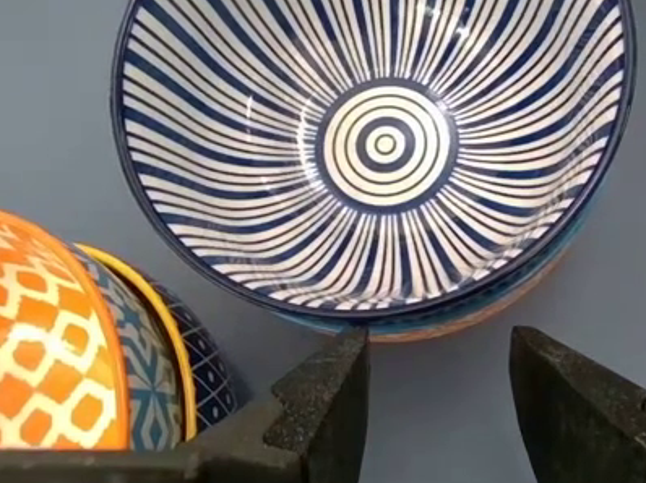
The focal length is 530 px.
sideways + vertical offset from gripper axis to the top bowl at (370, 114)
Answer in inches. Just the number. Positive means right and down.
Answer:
[-0.7, -1.6]
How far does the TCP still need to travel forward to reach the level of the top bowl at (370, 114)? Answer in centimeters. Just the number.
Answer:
7.9
